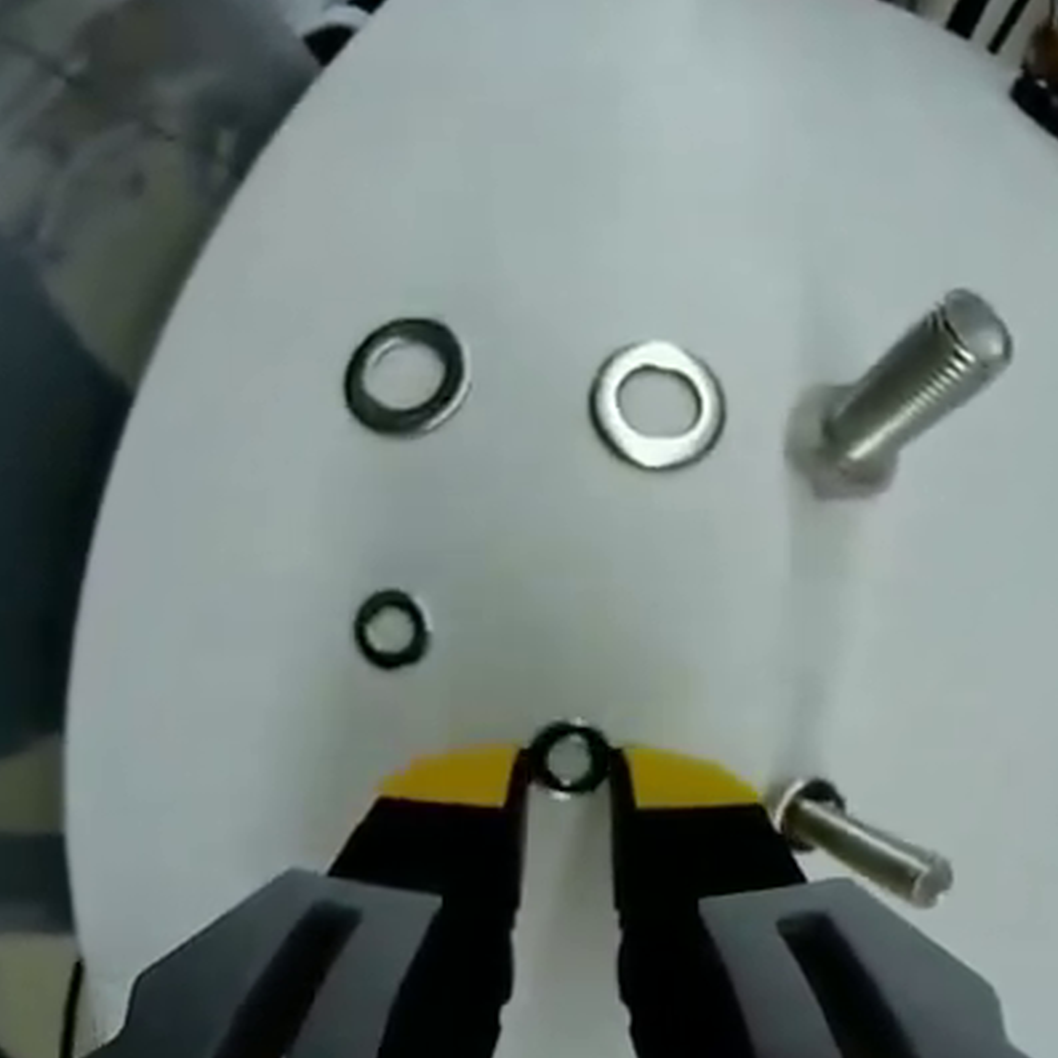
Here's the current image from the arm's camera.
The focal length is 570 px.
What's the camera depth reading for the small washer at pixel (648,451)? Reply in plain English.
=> It's 137 mm away.
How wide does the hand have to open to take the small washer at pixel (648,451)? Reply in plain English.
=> Probably around 34 mm.
